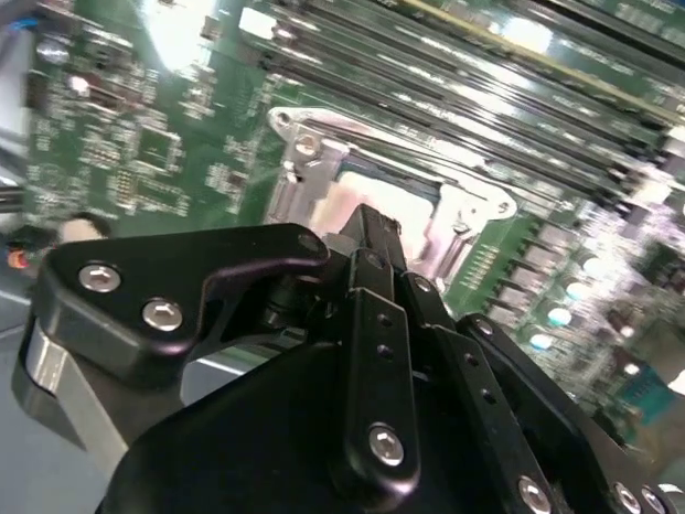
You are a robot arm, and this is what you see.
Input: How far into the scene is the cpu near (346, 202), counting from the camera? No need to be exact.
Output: About 174 millimeters.
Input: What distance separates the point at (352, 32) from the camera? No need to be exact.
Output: About 152 millimeters.
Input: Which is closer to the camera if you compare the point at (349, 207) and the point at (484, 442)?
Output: The point at (484, 442).
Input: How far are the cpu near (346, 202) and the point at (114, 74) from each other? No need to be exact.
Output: About 101 millimeters.
